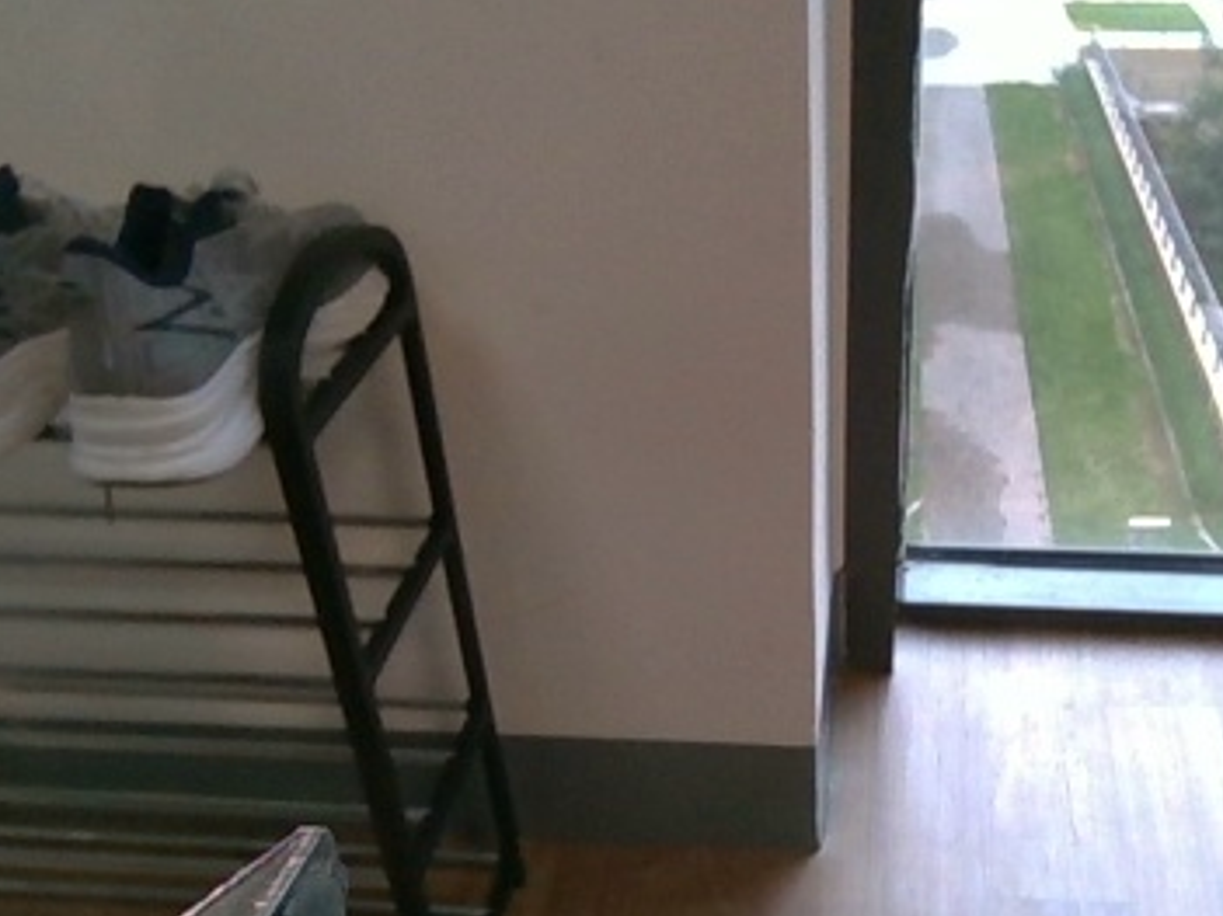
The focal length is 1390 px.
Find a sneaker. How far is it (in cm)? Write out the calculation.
Location: (175, 294)
Edge pixels: (212, 189), (212, 475)
Size in pixels = 475 - 189 = 286 px
True size ≈ 14.5 cm
Distance = focal length · true size / size in pixels = 1390 · 14.5 / 286 = 70.5 cm
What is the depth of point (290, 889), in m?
0.090
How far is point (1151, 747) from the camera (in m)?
1.261
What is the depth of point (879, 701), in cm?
131.7
